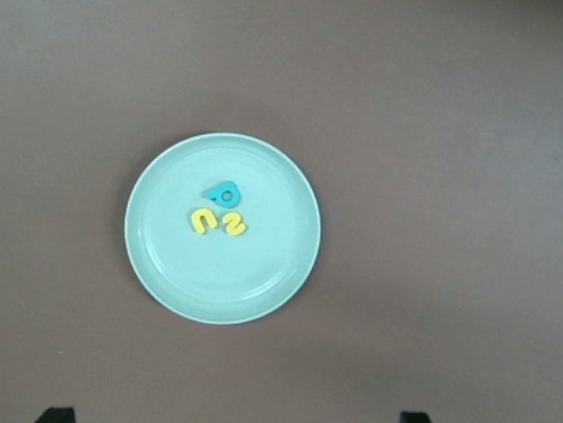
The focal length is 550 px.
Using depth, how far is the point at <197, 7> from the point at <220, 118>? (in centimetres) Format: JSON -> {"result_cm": 10.9}
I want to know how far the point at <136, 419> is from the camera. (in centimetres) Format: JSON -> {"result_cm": 60.5}
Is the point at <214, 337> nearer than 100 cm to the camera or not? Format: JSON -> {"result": true}
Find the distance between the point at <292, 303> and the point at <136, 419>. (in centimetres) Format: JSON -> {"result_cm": 21.8}
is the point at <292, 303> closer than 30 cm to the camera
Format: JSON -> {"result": false}
